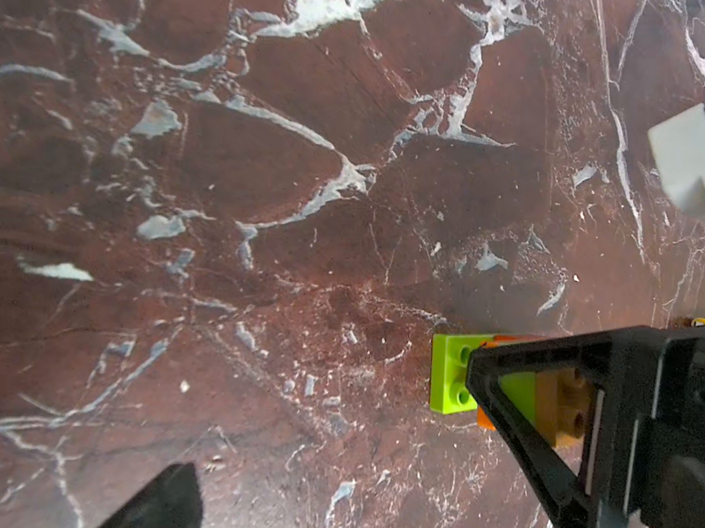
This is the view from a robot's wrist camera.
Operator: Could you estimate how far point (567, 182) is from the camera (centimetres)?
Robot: 29.1 centimetres
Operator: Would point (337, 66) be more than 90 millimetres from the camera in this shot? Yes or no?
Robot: yes
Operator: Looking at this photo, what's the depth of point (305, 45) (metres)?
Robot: 0.189 metres
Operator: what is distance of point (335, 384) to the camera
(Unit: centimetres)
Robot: 19.7 centimetres
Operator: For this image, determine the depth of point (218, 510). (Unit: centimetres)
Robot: 17.4 centimetres
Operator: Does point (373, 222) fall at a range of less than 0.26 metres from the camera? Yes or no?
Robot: yes
